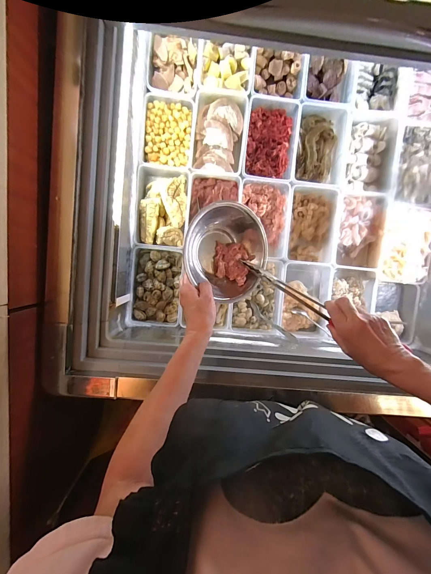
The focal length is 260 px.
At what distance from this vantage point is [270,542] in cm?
16.8

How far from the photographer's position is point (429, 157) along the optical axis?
2.057 feet

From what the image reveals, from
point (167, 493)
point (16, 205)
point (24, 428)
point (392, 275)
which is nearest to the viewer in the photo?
point (167, 493)

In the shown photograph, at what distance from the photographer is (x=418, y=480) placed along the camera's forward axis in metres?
0.188

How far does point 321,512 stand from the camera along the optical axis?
0.611ft

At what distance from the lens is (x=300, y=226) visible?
0.684 m

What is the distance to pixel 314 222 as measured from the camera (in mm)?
684

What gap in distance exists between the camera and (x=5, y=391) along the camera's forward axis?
354 millimetres

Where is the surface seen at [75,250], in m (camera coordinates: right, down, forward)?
(-0.229, -0.060, 0.429)

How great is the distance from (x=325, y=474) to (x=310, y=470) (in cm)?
1.2

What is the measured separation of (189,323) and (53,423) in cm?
34.3

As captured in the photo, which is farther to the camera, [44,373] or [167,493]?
[44,373]

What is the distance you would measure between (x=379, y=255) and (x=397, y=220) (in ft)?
0.295

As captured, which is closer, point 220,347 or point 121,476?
point 121,476

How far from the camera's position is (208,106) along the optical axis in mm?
628

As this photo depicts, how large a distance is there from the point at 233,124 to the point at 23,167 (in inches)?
18.62

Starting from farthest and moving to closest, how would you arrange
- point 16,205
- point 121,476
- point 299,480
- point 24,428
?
point 24,428 > point 16,205 > point 121,476 > point 299,480

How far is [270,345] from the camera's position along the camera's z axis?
568mm

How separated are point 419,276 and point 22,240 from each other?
0.835 metres

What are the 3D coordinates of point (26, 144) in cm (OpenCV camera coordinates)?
(-27.1, -20.4, 37.6)

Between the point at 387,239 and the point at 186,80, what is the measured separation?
0.622 meters

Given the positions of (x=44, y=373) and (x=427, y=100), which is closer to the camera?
(x=44, y=373)

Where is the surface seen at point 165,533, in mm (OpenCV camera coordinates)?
(-30, 148, 157)
